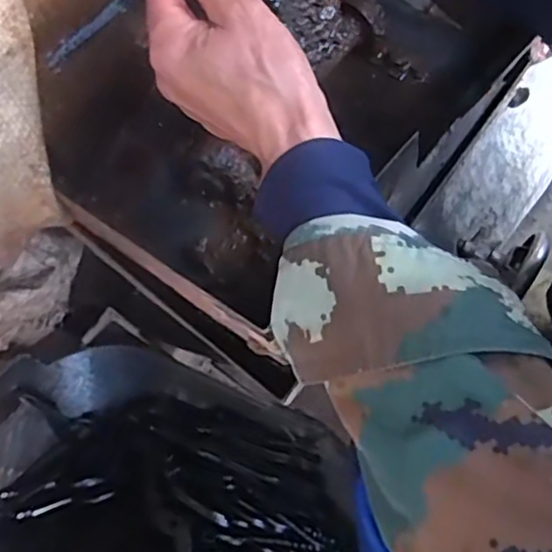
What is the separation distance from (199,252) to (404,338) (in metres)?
0.323

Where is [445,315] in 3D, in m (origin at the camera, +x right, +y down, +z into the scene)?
(0.073, 0.015, 0.255)

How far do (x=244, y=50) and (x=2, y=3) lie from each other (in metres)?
0.134

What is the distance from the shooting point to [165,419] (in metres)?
0.587

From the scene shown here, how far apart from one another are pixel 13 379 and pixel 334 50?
0.400m

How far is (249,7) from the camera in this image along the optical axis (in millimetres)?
295

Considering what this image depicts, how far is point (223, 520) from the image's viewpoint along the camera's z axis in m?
0.531

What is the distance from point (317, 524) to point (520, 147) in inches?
15.45

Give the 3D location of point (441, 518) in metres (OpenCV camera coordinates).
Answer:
(0.063, 0.088, 0.236)

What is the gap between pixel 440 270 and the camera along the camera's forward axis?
0.271 m

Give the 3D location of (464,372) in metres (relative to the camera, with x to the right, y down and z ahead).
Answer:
(0.078, 0.037, 0.248)

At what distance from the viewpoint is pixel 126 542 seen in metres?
0.528

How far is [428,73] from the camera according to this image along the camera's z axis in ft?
1.898

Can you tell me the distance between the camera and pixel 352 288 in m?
0.267

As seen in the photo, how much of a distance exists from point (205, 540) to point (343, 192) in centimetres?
35.3

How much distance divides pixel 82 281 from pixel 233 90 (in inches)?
16.01

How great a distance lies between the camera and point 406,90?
1.915 feet

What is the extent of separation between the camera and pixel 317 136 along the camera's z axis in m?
0.287
